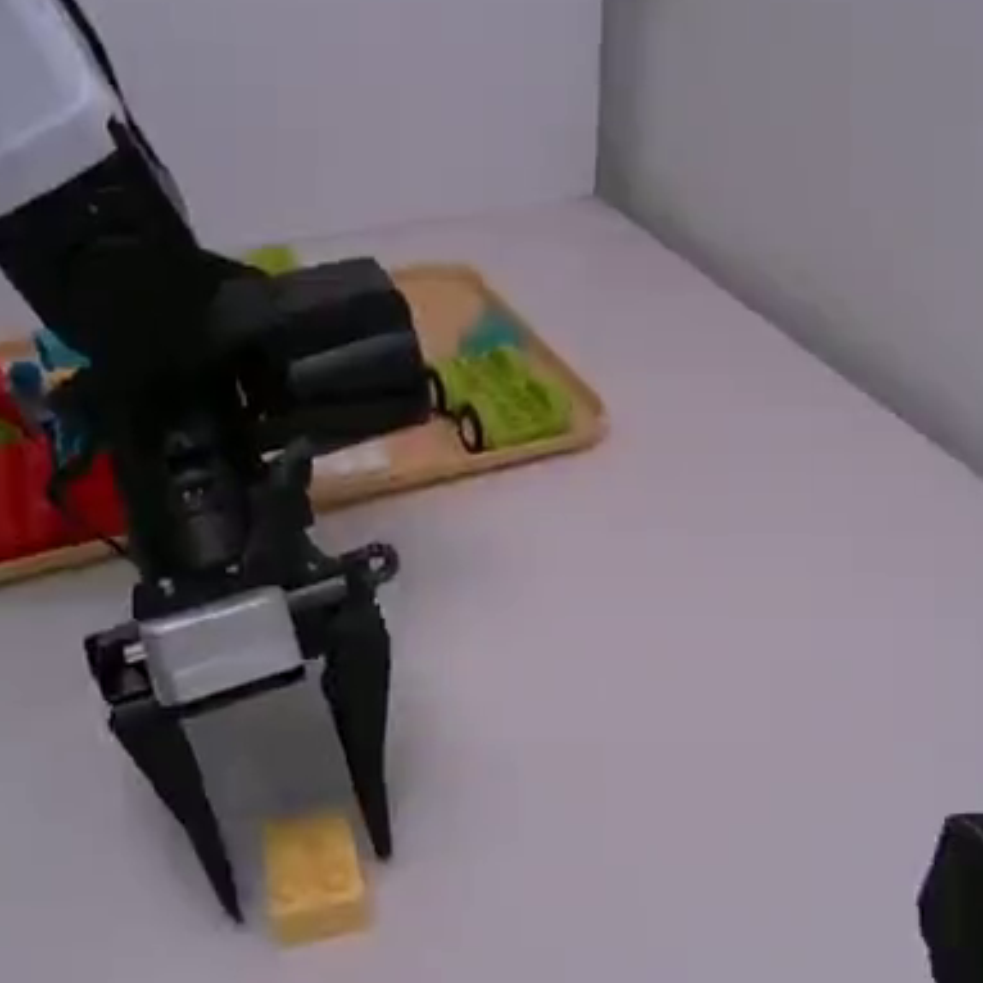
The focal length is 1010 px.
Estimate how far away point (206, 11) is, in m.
0.751
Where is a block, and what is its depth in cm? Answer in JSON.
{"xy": [314, 868], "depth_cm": 34.2}
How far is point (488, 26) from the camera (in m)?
0.820
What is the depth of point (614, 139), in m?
0.915
